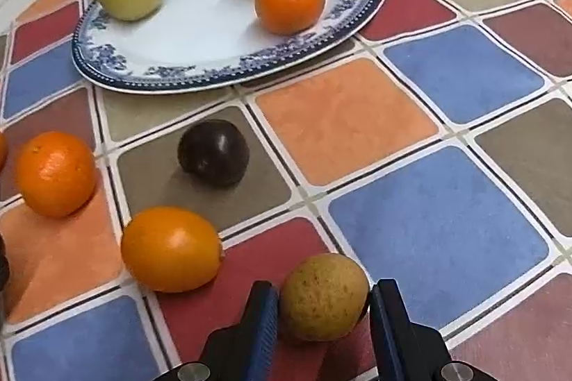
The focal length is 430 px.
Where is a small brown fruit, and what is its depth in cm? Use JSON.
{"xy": [322, 295], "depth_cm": 11.5}
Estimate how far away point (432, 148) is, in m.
0.187
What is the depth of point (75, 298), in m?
0.152
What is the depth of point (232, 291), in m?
0.153
